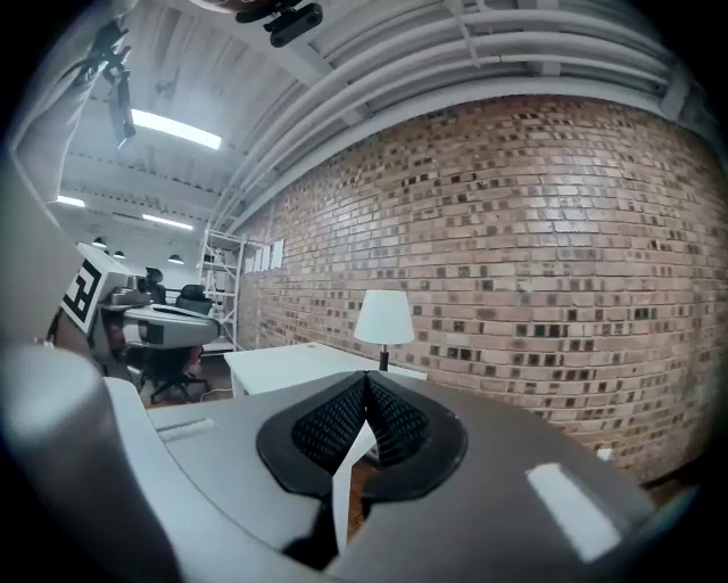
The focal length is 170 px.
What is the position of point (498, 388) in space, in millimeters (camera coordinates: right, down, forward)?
(562, 431, 558)

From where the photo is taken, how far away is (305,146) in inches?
64.09

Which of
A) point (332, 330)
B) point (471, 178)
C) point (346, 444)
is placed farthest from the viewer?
point (332, 330)

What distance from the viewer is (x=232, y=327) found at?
232.6cm

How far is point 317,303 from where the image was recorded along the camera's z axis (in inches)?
47.99

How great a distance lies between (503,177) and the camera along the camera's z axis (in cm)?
61.3

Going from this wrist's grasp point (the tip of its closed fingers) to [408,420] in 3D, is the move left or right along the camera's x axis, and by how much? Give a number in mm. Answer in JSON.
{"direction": "right", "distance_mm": 25}

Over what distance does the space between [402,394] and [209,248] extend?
306.6 cm

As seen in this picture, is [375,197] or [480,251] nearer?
[480,251]

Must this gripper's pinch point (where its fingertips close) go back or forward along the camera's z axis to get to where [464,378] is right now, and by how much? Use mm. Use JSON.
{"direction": "forward", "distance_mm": 540}

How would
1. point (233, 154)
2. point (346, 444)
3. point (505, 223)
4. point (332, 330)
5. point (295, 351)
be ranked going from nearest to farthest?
point (346, 444) < point (505, 223) < point (295, 351) < point (332, 330) < point (233, 154)

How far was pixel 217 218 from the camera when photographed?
2.92 meters

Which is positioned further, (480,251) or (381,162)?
(381,162)

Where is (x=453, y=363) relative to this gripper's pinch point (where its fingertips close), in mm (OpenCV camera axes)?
(398, 291, 580)

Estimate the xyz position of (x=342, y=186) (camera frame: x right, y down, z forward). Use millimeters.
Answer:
(-180, -784, 1211)

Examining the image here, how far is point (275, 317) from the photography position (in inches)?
61.52

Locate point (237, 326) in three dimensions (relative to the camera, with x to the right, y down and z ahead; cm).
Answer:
(-204.5, 61.6, 231.4)

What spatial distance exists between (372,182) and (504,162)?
2.606ft

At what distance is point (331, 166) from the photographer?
1.34m

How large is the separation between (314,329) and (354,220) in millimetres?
825

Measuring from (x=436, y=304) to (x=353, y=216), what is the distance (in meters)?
0.78

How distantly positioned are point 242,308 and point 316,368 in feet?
7.01

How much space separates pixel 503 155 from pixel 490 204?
319 millimetres

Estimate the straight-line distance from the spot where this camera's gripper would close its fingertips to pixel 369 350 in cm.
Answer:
88.5

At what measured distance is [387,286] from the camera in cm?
91.7

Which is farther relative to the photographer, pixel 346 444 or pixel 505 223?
pixel 505 223

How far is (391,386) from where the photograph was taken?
0.08m
